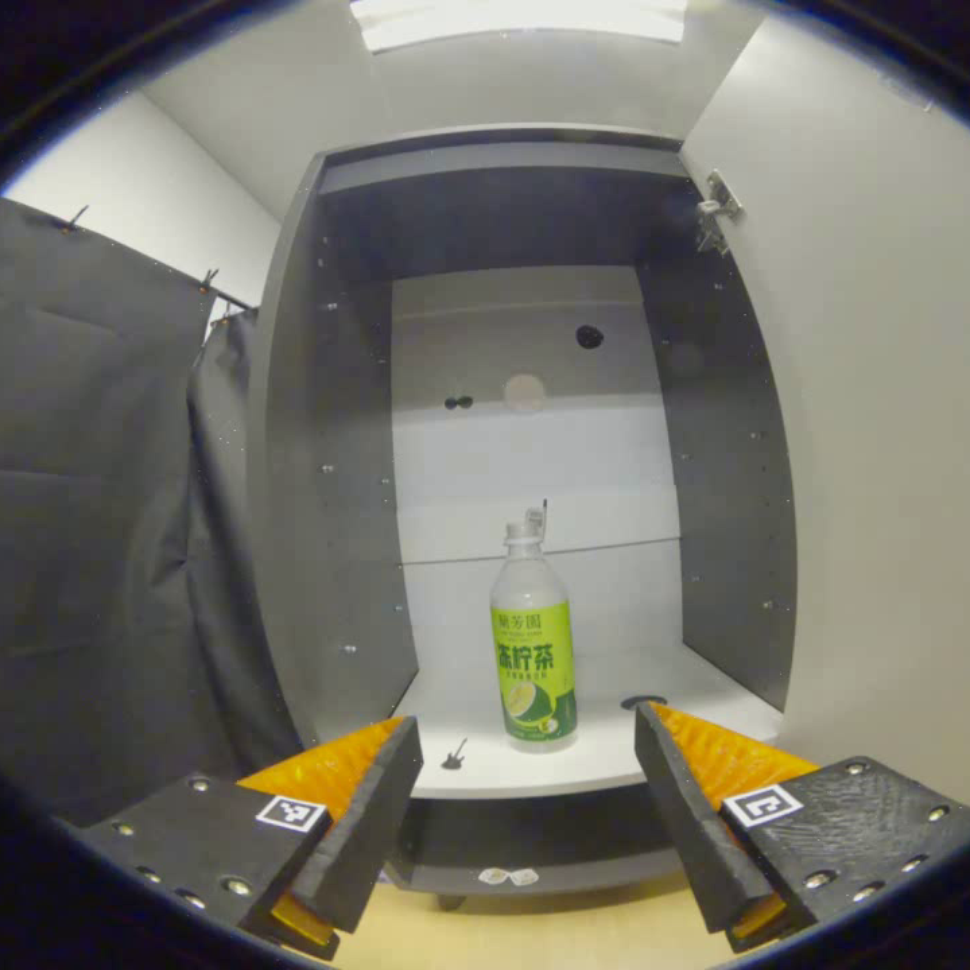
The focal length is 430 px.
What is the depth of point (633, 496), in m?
0.612
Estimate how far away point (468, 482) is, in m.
0.611
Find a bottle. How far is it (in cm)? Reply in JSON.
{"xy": [531, 601], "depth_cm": 35.1}
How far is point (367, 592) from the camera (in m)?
0.438
